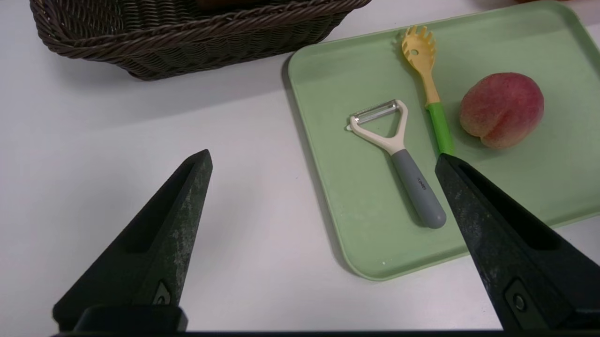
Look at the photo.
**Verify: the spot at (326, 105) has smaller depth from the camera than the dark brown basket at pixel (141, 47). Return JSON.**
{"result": false}

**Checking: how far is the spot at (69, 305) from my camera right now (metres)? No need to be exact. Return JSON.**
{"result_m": 0.06}

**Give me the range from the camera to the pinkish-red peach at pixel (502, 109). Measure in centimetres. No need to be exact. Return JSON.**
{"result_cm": 28}

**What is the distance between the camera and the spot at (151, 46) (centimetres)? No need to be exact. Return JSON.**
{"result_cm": 25}

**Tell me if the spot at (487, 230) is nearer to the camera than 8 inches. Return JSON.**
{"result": true}

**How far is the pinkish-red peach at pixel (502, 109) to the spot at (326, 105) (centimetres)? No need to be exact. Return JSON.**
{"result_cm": 17}

